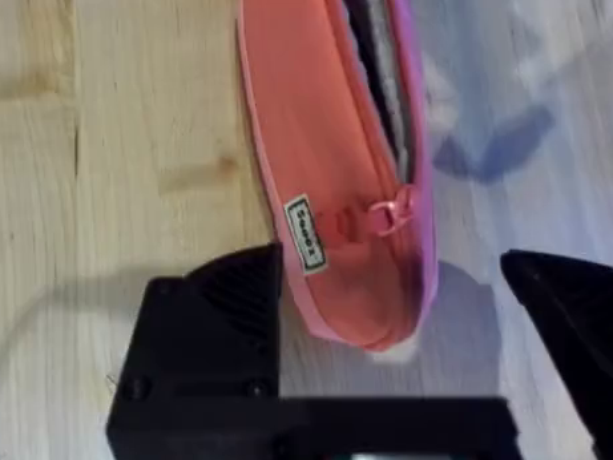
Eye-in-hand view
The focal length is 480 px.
Quick one: depth of the little white label @ (305, 235)? 9.2 inches
What's the range from the camera to the spot at pixel (363, 295)? 8.5 inches
is the spot at pixel (166, 428) closer than 2 inches to the camera no
Which is further off, the spot at pixel (367, 142) or the spot at pixel (184, 170)? the spot at pixel (184, 170)
Looking at this photo, what's the depth of the spot at pixel (198, 96)? 11.2 inches
